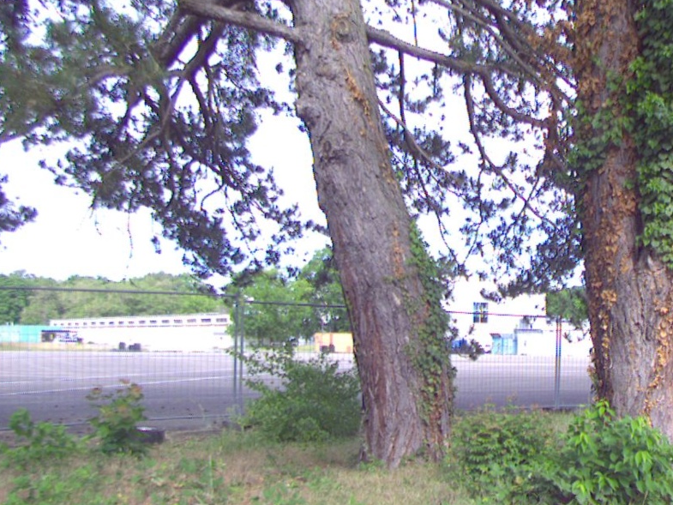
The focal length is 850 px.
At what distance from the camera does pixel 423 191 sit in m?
14.1

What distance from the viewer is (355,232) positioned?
24.1ft

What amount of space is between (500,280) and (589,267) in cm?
669

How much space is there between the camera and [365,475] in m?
6.40

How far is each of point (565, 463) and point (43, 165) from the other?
475 inches

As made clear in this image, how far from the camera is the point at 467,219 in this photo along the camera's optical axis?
12584 mm

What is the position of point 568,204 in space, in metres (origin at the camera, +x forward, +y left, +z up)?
(6.55, -1.82, 0.36)

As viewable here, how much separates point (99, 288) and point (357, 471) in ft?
20.7

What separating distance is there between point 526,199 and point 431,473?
6.38 metres

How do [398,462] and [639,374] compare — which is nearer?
[639,374]

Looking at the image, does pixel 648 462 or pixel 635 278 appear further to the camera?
pixel 635 278

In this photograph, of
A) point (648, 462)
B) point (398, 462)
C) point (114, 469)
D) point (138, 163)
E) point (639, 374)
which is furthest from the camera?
point (138, 163)

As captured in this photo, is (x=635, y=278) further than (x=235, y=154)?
No

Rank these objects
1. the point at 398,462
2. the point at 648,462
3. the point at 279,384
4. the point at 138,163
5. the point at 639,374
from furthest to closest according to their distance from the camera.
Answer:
the point at 138,163
the point at 279,384
the point at 398,462
the point at 639,374
the point at 648,462

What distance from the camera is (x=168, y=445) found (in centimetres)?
1056

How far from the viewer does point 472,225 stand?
1272 centimetres

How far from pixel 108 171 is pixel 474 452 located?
348 inches

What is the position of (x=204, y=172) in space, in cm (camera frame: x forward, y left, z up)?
(1438, 208, 121)

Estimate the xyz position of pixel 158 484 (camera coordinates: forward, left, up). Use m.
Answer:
(6.71, 1.37, -1.74)

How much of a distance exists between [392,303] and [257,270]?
9.26 meters

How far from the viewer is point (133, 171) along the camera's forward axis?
1330 cm

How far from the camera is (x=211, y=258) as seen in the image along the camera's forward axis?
13.8 metres

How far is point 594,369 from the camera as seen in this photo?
245 inches
